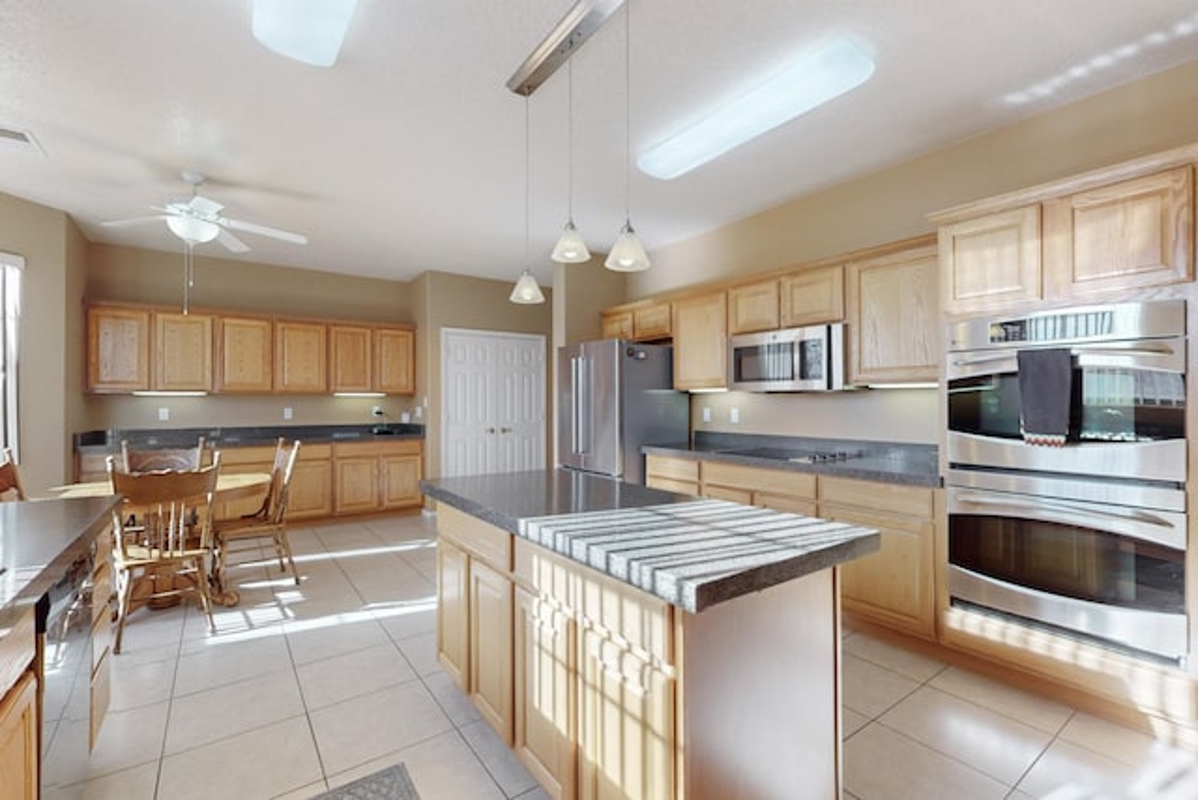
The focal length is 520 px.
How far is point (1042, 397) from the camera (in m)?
2.135
